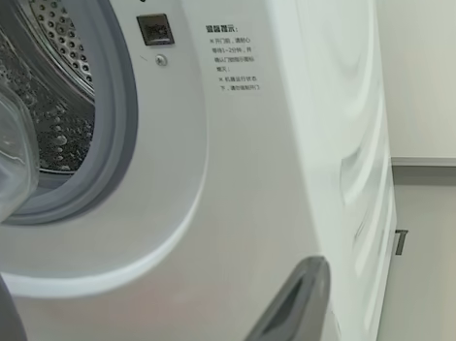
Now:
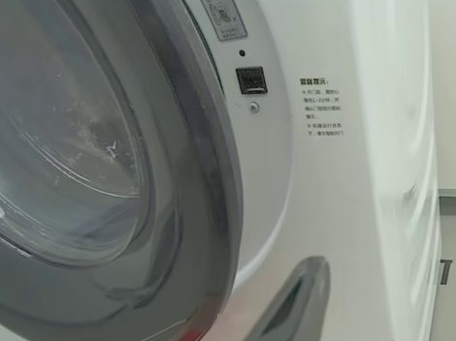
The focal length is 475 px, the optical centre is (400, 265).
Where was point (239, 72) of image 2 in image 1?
[140, 20]
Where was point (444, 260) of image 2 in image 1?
[399, 230]
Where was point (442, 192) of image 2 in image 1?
[395, 160]
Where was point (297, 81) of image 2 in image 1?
[203, 29]
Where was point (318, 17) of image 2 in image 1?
out of view
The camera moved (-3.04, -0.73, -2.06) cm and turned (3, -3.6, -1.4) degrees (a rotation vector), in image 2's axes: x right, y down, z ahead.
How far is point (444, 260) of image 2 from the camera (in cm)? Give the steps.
Same point in image 1: (399, 230)
Lens distortion: small
With the camera's turn undone = (399, 230) rotated by (-3, 3.6, 1.4) degrees = (429, 255)
Shift in x = 429 - 444 = -15 px
Pixels from centre = 429 - 400 = 29 px
Depth = (focal length × move right - pixels from centre × move ahead) / shift = (475 × (-3.04) - 29 × (-2.06)) / (-15) = (-1444 - (-59.74)) / (-15) = -1384.26 / (-15) = 92.3 cm
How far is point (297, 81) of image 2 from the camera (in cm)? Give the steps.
Same point in image 1: (203, 29)
Lens distortion: small
With the camera's turn undone = (203, 29) rotated by (-3, 3.6, 1.4) degrees = (247, 60)
Shift in x = 247 - 297 = -50 px
Pixels from centre = 247 - 400 = -153 px
Depth = (focal length × move right - pixels from centre × move ahead) / shift = (475 × (-3.04) - (-153) × (-2.06)) / (-50) = (-1444 - 315.18) / (-50) = -1759.18 / (-50) = 35.2 cm
